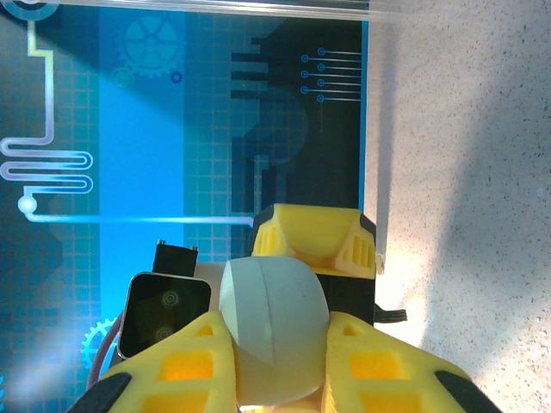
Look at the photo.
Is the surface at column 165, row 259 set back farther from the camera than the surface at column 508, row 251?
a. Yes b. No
b
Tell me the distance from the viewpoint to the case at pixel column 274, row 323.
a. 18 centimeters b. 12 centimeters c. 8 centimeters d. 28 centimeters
c
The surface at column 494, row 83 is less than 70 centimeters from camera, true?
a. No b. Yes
b
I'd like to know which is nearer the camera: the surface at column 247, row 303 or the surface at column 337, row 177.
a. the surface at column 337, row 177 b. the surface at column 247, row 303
b
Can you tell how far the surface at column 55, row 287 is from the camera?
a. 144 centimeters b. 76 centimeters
b
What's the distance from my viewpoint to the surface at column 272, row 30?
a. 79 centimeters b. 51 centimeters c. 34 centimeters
a
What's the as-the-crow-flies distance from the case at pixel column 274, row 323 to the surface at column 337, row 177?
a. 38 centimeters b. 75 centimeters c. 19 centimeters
b
